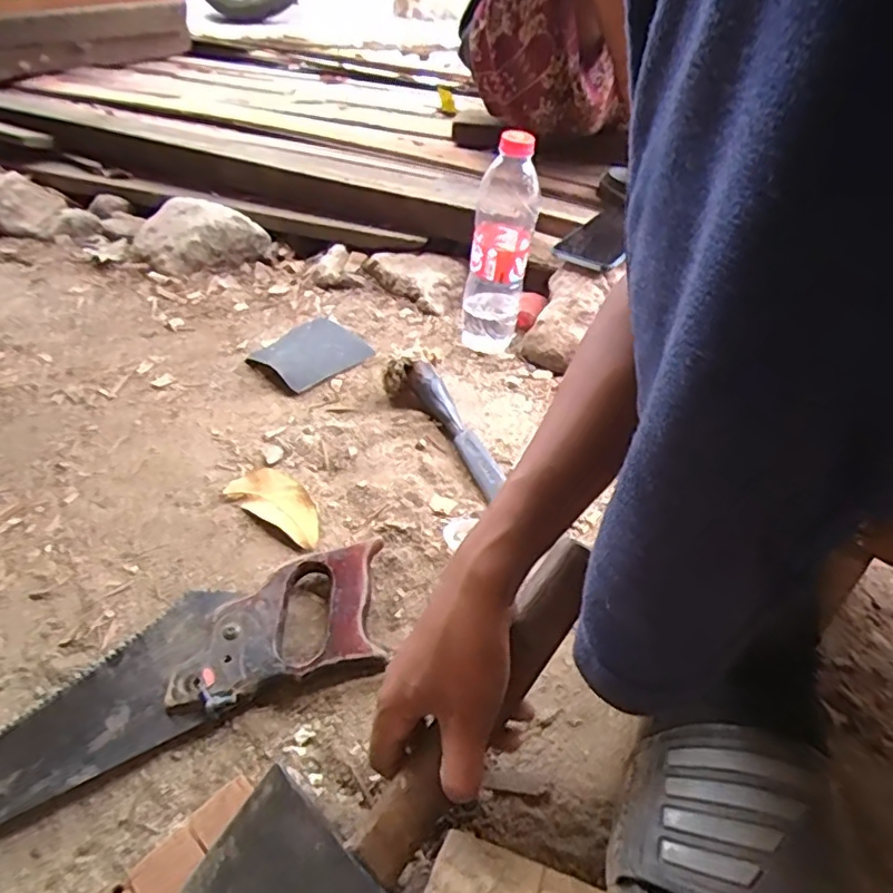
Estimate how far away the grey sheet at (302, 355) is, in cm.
72.4
